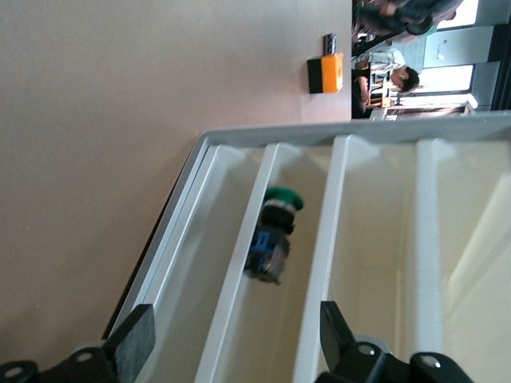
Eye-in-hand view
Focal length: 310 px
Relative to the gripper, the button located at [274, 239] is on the right.
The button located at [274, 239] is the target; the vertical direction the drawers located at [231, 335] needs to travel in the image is up.
